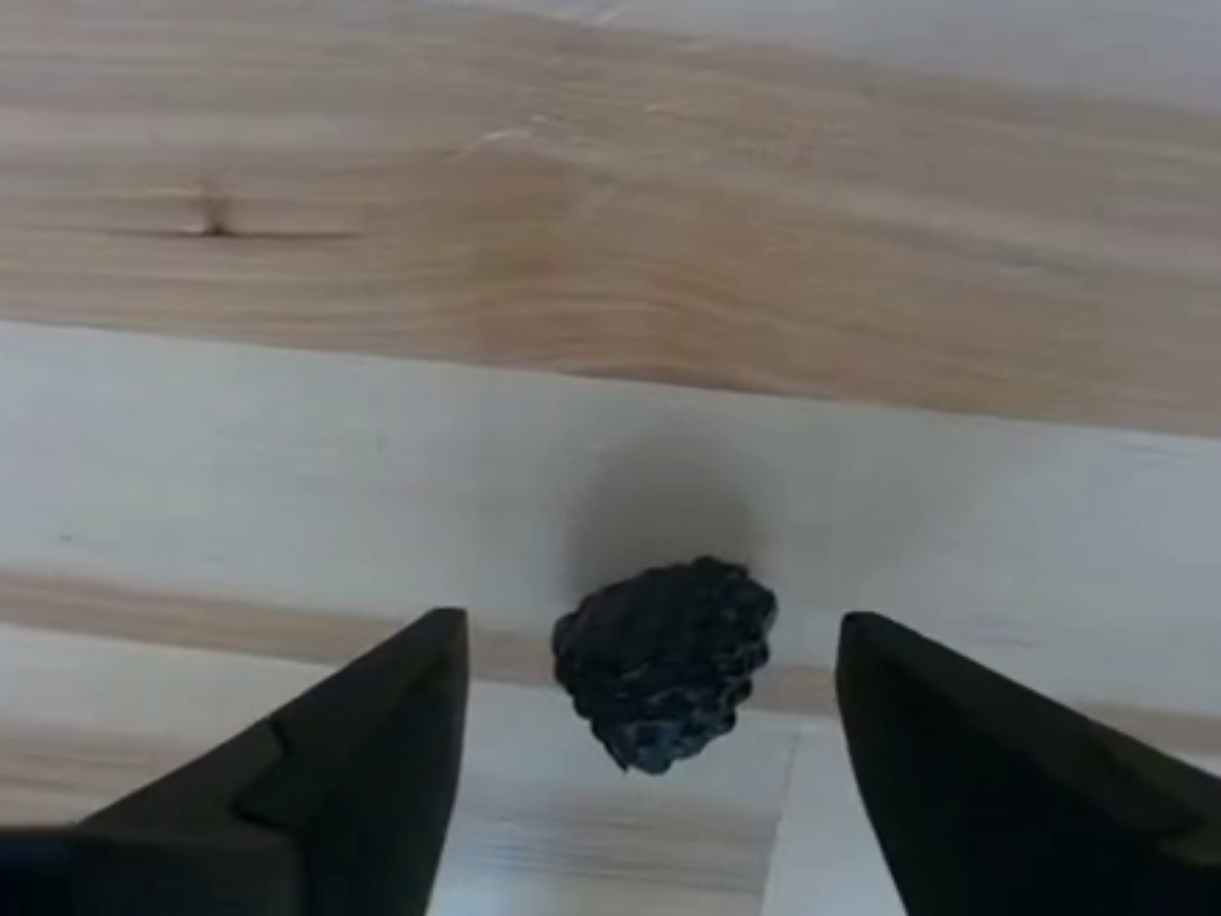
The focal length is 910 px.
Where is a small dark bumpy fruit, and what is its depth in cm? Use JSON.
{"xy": [666, 660], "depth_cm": 10.2}
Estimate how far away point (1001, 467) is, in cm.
11.2
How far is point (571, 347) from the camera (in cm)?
10.9
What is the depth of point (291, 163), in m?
0.10
